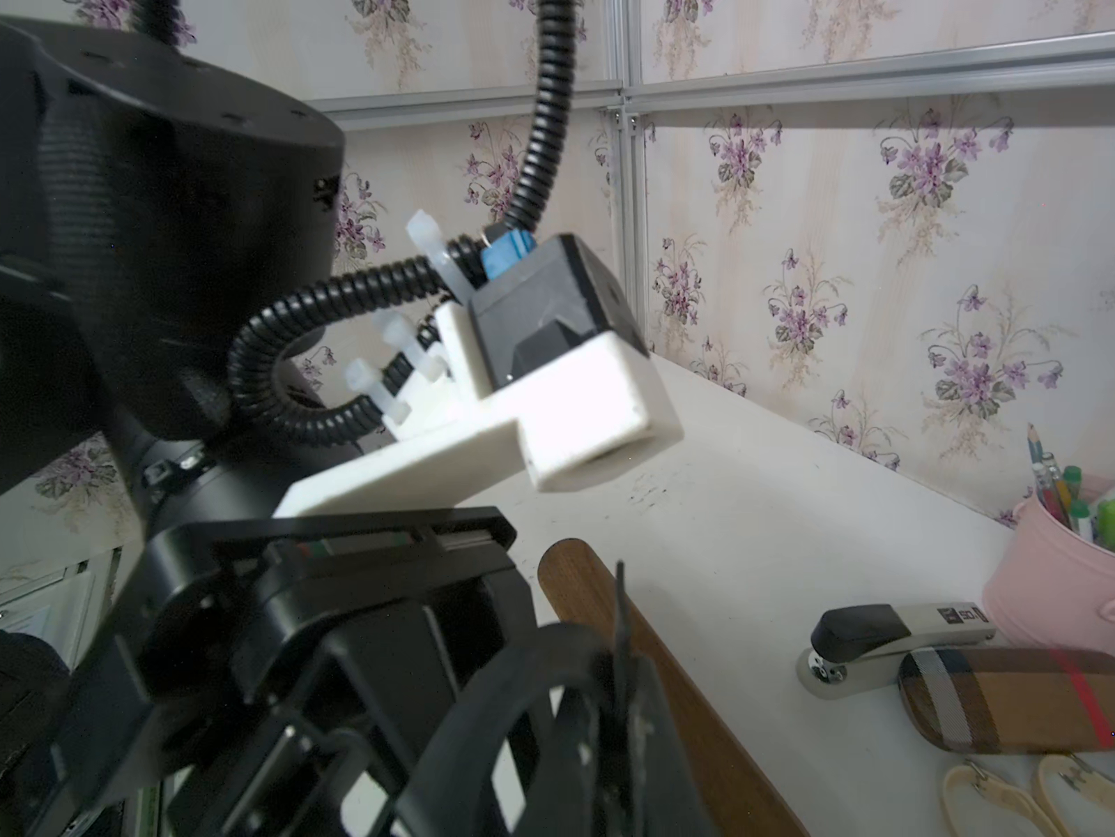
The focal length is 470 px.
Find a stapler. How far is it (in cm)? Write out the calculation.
Location: (865, 637)
Edges: (796, 664), (984, 615)
Apparent span = sqrt((984 - 796)**2 + (664 - 615)**2) = 194 px
Actual span ~ 14.9 cm
Depth = focal length * actual span / apparent span = 470 * 14.9 / 194 = 36.1 cm
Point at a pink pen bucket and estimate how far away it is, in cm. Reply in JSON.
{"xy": [1065, 594], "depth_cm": 34.2}
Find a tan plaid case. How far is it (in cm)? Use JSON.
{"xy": [986, 699], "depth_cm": 32.0}
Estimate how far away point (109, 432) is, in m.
0.140
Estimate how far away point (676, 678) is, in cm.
29.3
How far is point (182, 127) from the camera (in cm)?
9.8
